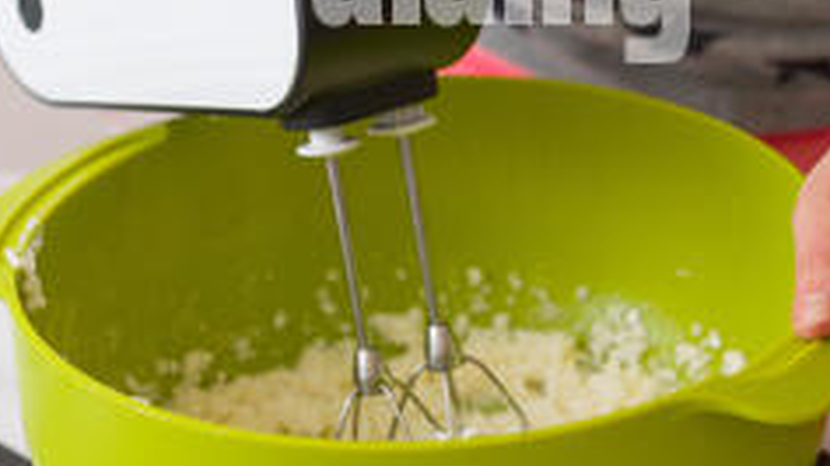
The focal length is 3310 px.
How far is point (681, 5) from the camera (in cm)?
147.5
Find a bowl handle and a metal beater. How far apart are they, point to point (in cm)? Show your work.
Bowl handle: pixel (810, 369), depth ≈ 110.1 cm
Metal beater: pixel (436, 327), depth ≈ 123.5 cm
Offset in the image plane ≈ 12.7 cm
Depth offset = 123.5 - 110.1 = 13.4 cm
Total distance = √(offset in the image plane² + depth offset²) = √(12.7² + 13.4²) = 18.5 cm
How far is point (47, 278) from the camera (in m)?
1.231
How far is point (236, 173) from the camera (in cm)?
132.9
